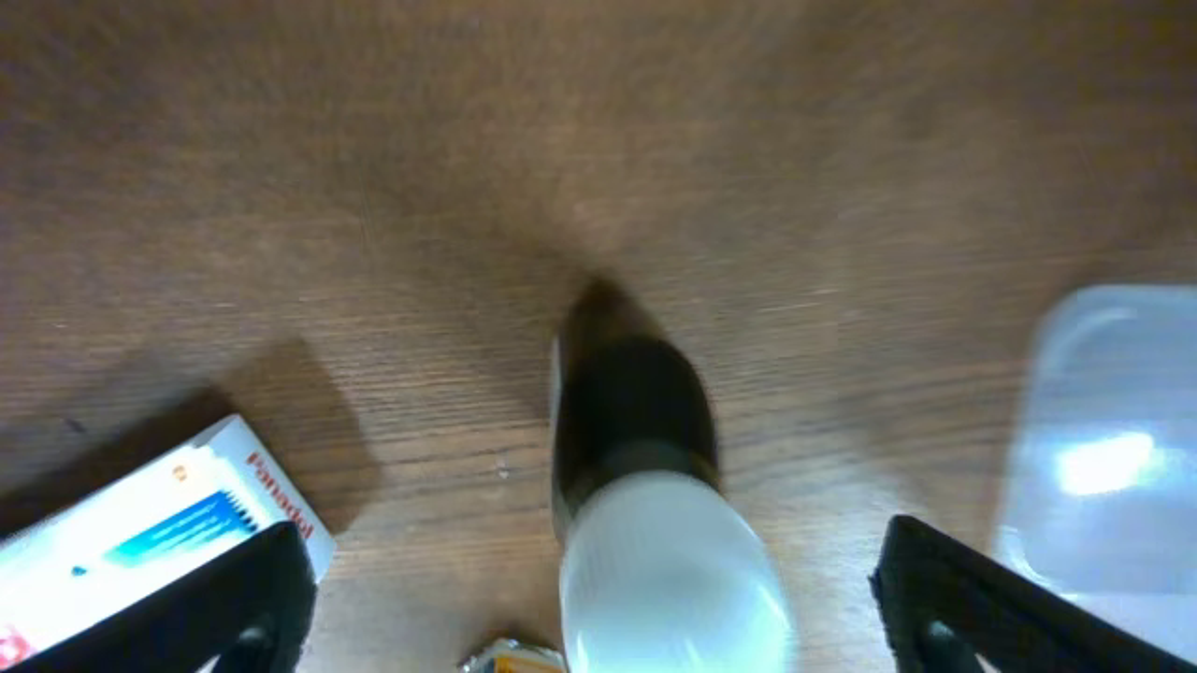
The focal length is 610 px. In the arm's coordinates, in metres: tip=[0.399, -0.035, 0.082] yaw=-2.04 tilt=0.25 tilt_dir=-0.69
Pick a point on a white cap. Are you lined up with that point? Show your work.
White cap: at (676, 606)
Spot straight below the gripper: (594, 552)
Offset right in the picture: about 0.009 m
Offset up in the picture: about 0.006 m (measured in the arm's xy plane; from this camera angle, the point appears below the landing spot)
Picture right, in the arm's axes = (cos(yaw), sin(yaw)) = (cos(-2.04), sin(-2.04)) = (-0.452, -0.892)
Picture up, in the arm's axes = (-sin(yaw), cos(yaw)) = (0.892, -0.452)
Move = offset right * picture right + offset up * picture up = 0.009 * (-0.452, -0.892) + 0.006 * (0.892, -0.452) = (0.001, -0.011) m
New position = tip + move = (0.399, -0.035) + (0.001, -0.011) = (0.400, -0.046) m
Length of the move = sqrt(0.001^2 + (-0.011)^2) = 0.011 m
Lined up (within 0.02 m)? 0.011 < 0.02, so yes
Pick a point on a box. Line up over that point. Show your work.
Box: at (163, 520)
Spot straight below the gripper: (594, 552)
Offset right in the picture: about -0.108 m
Offset up in the picture: about -0.027 m (measured in the arm's xy plane; from this camera angle, the point appears above the landing spot)
Picture right, in the arm's axes = (cos(yaw), sin(yaw)) = (cos(-2.04), sin(-2.04)) = (-0.452, -0.892)
Picture up, in the arm's axes = (-sin(yaw), cos(yaw)) = (0.892, -0.452)
Move = offset right * picture right + offset up * picture up = -0.108 * (-0.452, -0.892) + (-0.027) * (0.892, -0.452) = (0.025, 0.109) m
New position = tip + move = (0.399, -0.035) + (0.025, 0.109) = (0.424, 0.074) m
Length of the move = sqrt(0.025^2 + 0.109^2) = 0.112 m
Lined up before the move (within 0.02 m)? 0.112 >= 0.02, so no
